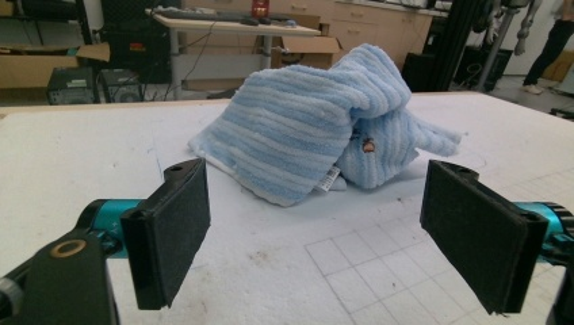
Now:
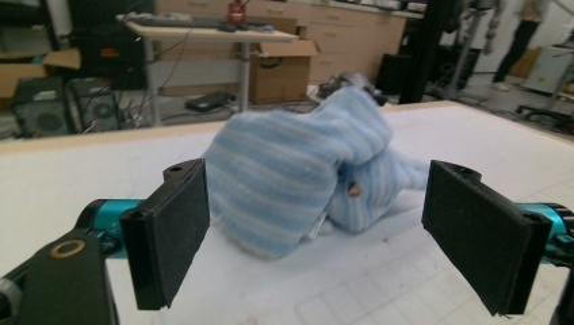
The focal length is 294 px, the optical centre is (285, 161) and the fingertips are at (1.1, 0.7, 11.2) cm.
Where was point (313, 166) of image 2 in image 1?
[328, 111]
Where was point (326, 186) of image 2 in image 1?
[341, 134]
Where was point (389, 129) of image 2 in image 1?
[406, 88]
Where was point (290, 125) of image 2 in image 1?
[307, 75]
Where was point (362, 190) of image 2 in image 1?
[376, 146]
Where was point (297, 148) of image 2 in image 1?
[312, 96]
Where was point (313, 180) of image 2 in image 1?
[328, 126]
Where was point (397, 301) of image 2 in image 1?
[408, 249]
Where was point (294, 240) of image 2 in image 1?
[307, 187]
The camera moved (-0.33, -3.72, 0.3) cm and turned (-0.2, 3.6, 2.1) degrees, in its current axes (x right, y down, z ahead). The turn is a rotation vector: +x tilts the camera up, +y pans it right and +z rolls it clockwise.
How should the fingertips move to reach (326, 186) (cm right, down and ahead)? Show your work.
In image 1: (341, 134)
Lens distortion: small
Corrected for the turn = (341, 134) rotated by (0.2, -3.6, -2.1) degrees = (321, 132)
Shift in y = 132 - 186 = -54 px
Pixels from centre = 132 - 161 = -29 px
Depth = (focal length * move down - pixels from centre * move ahead) / shift = (294 * (-3.72) - (-29) * 0.3) / (-54) = (-1093.68 - (-8.7)) / (-54) = -1084.98 / (-54) = 20.1 cm
Right of the camera = (x - centre x) * depth / focal length = (326 - 285) * 20.1 / 294 = 2.8 cm
Down from the camera = (y - centre y) * depth / focal length = (186 - 161) * 20.1 / 294 = 1.7 cm
Offset = (right, down, depth) - fingertips = (2.8, 1.7, 20.1) - (1.1, 0.7, 11.2) = (1.7, 1.0, 8.9) cm
Between the fingers? no
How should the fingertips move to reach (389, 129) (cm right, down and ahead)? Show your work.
In image 1: (406, 88)
Lens distortion: small
Corrected for the turn = (406, 88) rotated by (0.2, -3.6, -2.1) degrees = (382, 85)
Shift in y = 85 - 129 = -44 px
Pixels from centre = 85 - 161 = -76 px
Depth = (focal length * move down - pixels from centre * move ahead) / shift = (294 * (-3.72) - (-76) * 0.3) / (-44) = (-1093.68 - (-22.8)) / (-44) = -1070.88 / (-44) = 24.3 cm
Right of the camera = (x - centre x) * depth / focal length = (389 - 285) * 24.3 / 294 = 8.6 cm
Down from the camera = (y - centre y) * depth / focal length = (129 - 161) * 24.3 / 294 = -2.6 cm
Offset = (right, down, depth) - fingertips = (8.6, -2.6, 24.3) - (1.1, 0.7, 11.2) = (7.5, -3.3, 13.1) cm
Between the fingers? no
